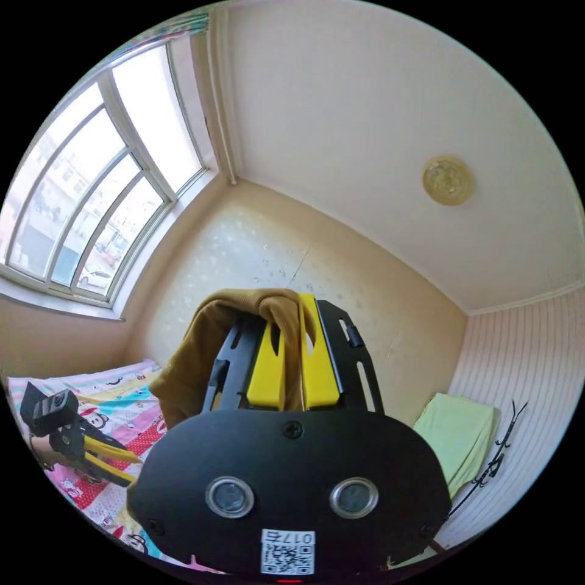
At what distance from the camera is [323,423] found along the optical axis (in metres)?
0.046

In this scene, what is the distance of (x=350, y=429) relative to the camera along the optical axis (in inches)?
1.72

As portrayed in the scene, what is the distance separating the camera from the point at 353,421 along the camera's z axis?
0.150 feet

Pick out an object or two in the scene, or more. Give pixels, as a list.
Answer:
- green cloth (457, 439)
- bed (109, 390)
- window (97, 183)
- sweatshirt (201, 353)

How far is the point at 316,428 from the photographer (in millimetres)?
44
